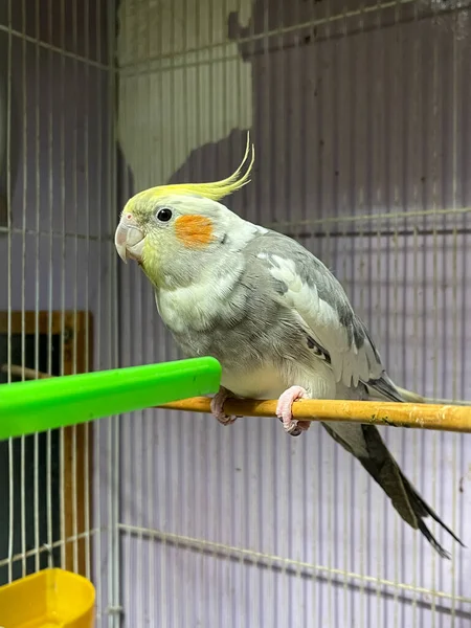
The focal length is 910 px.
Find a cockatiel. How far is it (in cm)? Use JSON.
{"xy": [263, 319], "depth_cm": 48.0}
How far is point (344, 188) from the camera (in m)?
0.637
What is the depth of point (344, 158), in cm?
63.6
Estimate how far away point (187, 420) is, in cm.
71.4
